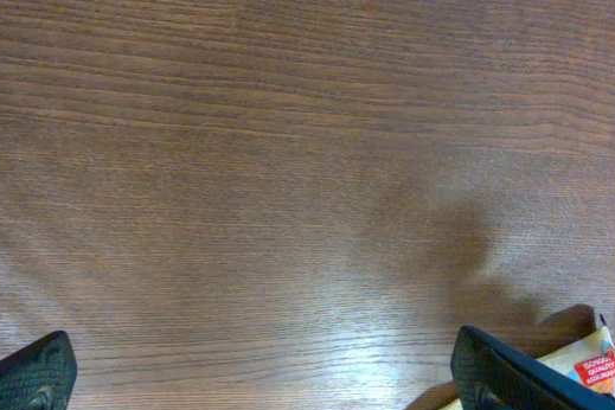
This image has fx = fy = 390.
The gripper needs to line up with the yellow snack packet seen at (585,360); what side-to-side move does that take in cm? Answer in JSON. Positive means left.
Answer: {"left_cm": -22.8}
